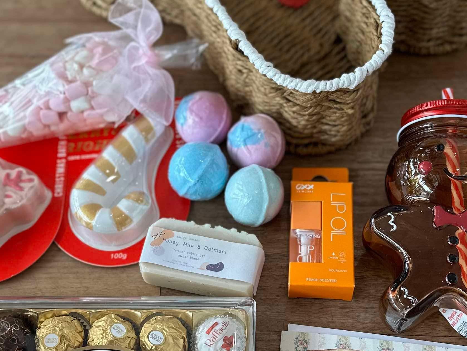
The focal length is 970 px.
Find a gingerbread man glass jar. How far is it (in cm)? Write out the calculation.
Location: (449, 219)
Edges: (449, 90), (451, 325)
Apparent size = √((451 − 449)² + (325 − 90)²) = 235 px
True size ≈ 13.9 cm
Distance from the camera = focal length × true size ÷ apparent size = 970 × 13.9 ÷ 235 = 57.4 cm
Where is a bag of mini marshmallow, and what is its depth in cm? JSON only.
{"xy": [83, 84], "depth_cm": 64.0}
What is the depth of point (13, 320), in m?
0.580
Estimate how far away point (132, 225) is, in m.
0.617
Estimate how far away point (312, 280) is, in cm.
58.6
